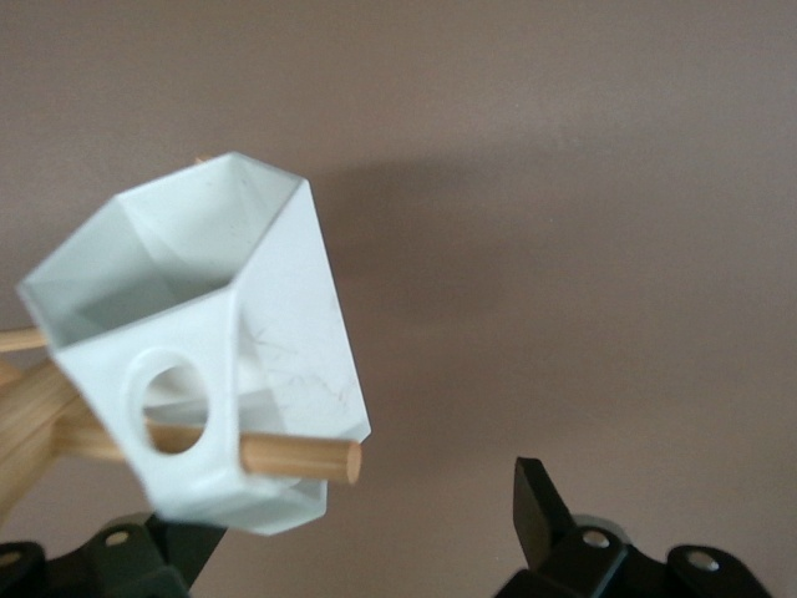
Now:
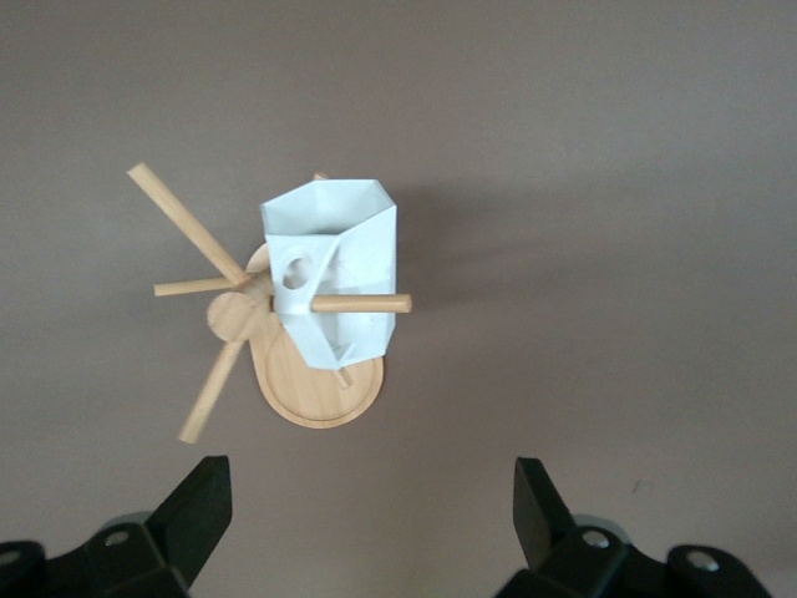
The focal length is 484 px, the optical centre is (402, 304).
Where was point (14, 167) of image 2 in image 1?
out of view
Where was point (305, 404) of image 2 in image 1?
hidden
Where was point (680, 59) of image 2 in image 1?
[704, 28]
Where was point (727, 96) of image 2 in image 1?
[752, 80]
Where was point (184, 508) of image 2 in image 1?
on the gripper
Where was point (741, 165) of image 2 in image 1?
[759, 165]
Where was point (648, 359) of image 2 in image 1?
[643, 394]
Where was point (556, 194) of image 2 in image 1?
[549, 196]
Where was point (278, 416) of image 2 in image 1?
hidden
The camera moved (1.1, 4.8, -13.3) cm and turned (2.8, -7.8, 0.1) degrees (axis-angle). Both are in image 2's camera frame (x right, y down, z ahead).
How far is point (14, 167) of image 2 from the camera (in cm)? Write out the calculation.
Same point in image 1: out of view, so can't triangulate
Depth by eye ≈ 46.8 cm
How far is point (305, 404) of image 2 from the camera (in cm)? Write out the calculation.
Same point in image 1: hidden, so can't triangulate
Depth by eye ≈ 53.3 cm
